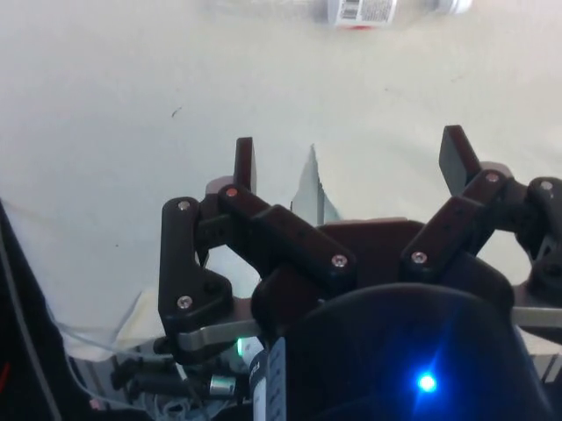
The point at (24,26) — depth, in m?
Looks like 0.513 m.
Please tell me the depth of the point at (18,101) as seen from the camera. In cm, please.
I'd say 56.1 cm.
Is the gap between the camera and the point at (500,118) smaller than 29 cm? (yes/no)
no
